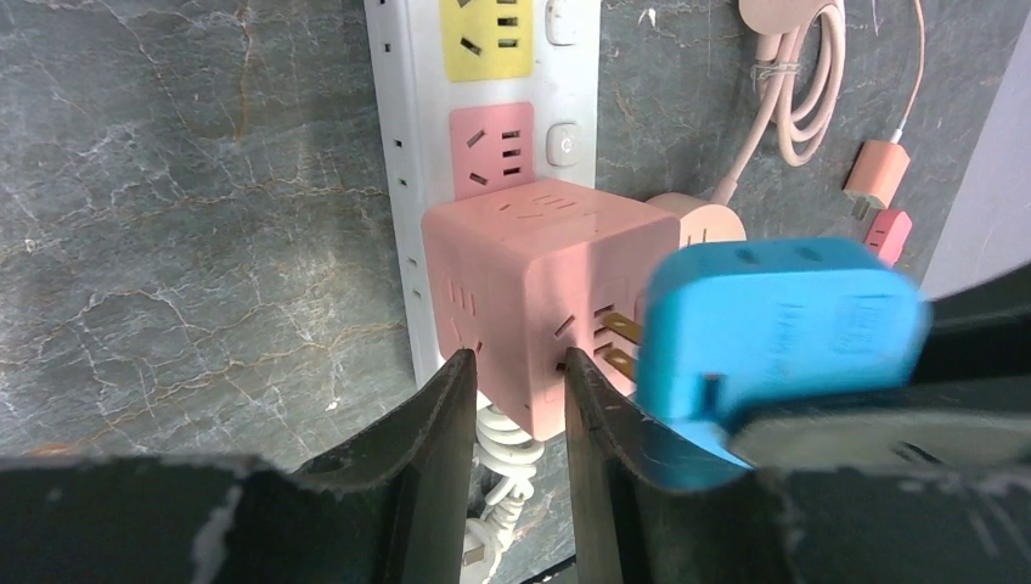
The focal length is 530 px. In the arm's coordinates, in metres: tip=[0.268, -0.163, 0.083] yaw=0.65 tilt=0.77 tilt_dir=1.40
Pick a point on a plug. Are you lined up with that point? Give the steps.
Plug: at (882, 163)
Where the gripper would land if it went straight down: (516, 359)
Offset right in the picture ≈ 0.391 m
Offset up in the picture ≈ 0.013 m
Picture right, in the arm's axes = (cos(yaw), sin(yaw)) = (cos(0.65), sin(0.65)) = (0.796, 0.605)
Picture up, in the arm's axes = (-sin(yaw), cos(yaw)) = (-0.605, 0.796)
Move = offset right × picture right + offset up × picture up = 0.391 × (0.796, 0.605) + 0.013 × (-0.605, 0.796) = (0.303, 0.247) m
New position = tip + move = (0.268, -0.163) + (0.303, 0.247) = (0.571, 0.084) m
Length of the move = √(0.303² + 0.247²) = 0.391 m
Lined up (within 0.02 m)? 0.391 ≥ 0.02, so no
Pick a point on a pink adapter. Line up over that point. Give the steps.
Pink adapter: at (548, 248)
Where the gripper would land if it went straight down: (516, 359)
Offset right in the picture ≈ 0.006 m
Offset up in the picture ≈ 0.033 m
Picture right, in the arm's axes = (cos(yaw), sin(yaw)) = (cos(0.65), sin(0.65)) = (0.796, 0.605)
Picture up, in the arm's axes = (-sin(yaw), cos(yaw)) = (-0.605, 0.796)
Move = offset right × picture right + offset up × picture up = 0.006 × (0.796, 0.605) + 0.033 × (-0.605, 0.796) = (-0.015, 0.030) m
New position = tip + move = (0.268, -0.163) + (-0.015, 0.030) = (0.253, -0.133) m
Length of the move = √((-0.015)² + 0.030²) = 0.034 m
Lined up already (within 0.02 m)? 0.034 ≥ 0.02, so no
